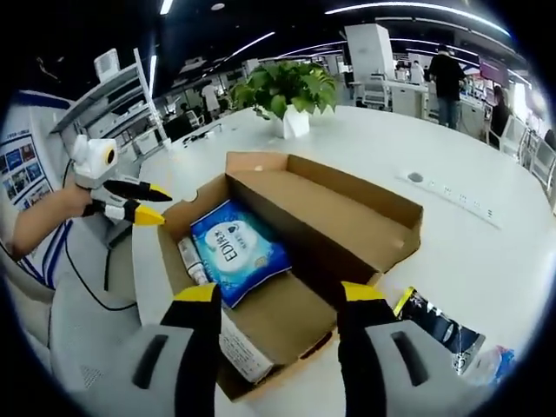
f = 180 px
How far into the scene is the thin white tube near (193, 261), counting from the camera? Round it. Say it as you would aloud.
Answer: twenty-five centimetres
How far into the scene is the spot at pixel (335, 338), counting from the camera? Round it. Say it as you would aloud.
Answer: fifteen centimetres
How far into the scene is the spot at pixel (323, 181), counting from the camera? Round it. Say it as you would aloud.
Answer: thirty-four centimetres
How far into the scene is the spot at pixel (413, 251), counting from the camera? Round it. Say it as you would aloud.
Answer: ten centimetres
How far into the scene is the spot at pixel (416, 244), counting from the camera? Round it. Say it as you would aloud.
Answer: eleven centimetres
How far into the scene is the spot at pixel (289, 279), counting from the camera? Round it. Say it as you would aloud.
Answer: twenty-three centimetres
